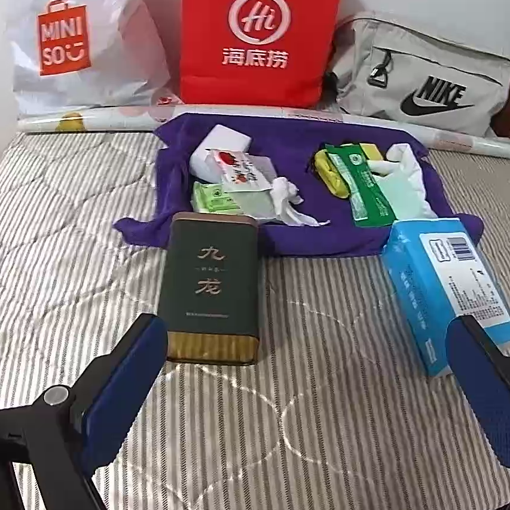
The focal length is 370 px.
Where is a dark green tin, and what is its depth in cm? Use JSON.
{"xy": [211, 289], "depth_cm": 26.9}
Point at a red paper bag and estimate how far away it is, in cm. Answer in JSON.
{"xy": [262, 23], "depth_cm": 47.4}
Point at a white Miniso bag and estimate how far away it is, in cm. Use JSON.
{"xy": [80, 17], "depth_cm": 35.4}
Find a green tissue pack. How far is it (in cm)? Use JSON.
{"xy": [367, 191], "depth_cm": 43.2}
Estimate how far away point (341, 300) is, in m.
0.36
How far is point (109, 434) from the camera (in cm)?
6.7
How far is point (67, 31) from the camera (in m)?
0.36
